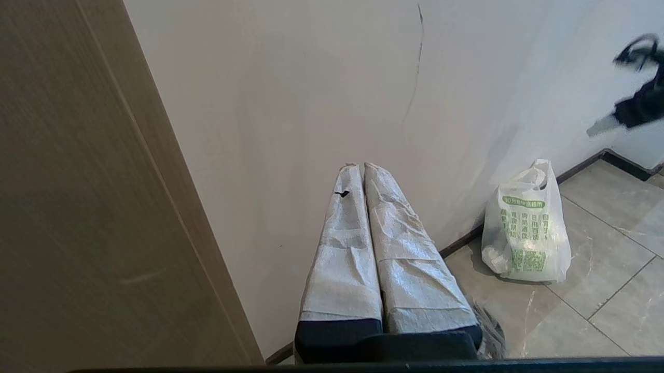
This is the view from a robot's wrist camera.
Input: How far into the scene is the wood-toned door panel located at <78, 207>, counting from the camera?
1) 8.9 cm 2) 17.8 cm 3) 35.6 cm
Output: 2)
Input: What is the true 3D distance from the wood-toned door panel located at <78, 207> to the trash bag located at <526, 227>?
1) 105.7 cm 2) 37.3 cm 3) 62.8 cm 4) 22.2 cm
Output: 1)
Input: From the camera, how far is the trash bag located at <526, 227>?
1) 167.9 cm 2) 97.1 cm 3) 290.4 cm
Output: 2)
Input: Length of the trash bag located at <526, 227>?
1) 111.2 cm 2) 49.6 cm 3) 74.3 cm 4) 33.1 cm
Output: 4)
